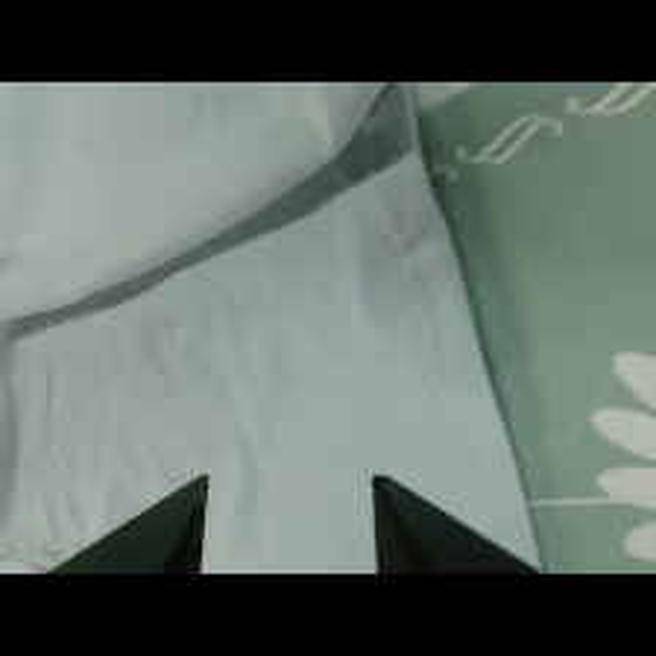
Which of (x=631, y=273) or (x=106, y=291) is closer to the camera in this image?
(x=631, y=273)

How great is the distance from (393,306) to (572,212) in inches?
2.89

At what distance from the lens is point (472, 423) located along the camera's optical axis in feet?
0.822

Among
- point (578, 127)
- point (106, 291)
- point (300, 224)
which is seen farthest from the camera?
point (106, 291)

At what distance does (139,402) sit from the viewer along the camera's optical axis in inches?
15.48

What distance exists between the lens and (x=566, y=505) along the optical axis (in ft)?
0.782

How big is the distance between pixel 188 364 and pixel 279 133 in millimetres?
137

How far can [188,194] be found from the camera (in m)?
0.300

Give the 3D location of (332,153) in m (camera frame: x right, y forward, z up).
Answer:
(0.017, 0.246, 0.077)

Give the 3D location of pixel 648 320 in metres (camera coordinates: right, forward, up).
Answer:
(0.108, 0.199, 0.013)

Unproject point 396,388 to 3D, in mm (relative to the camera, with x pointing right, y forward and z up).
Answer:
(44, 266, -9)

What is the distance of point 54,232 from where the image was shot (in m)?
0.370

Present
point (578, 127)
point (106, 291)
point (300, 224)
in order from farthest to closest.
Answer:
point (106, 291), point (300, 224), point (578, 127)

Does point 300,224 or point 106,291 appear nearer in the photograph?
point 300,224

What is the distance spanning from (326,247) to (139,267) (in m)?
0.122

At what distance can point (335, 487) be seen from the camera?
12.38 inches

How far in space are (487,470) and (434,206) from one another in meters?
0.100

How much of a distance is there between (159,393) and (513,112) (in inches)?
9.50

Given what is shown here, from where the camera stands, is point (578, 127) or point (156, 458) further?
point (156, 458)

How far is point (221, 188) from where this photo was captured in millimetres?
287

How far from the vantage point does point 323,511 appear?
0.327 m

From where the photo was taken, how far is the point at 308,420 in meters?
0.306
